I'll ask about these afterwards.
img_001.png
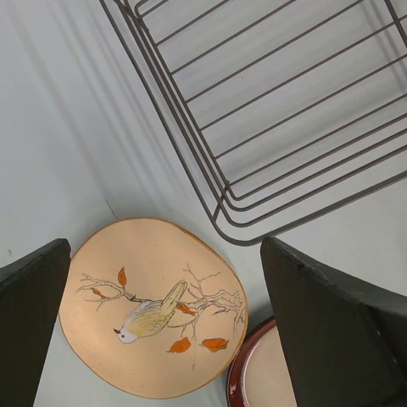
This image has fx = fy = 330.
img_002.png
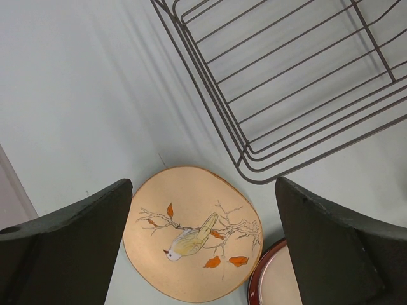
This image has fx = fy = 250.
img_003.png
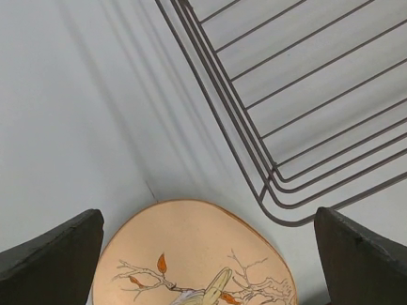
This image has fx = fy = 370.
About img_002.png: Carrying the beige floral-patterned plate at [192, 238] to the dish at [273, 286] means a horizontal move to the right in the frame.
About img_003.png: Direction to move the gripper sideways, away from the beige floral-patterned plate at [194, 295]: right.
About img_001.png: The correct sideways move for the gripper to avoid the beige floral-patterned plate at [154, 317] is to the right.
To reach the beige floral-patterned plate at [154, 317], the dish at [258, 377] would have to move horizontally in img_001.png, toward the left.
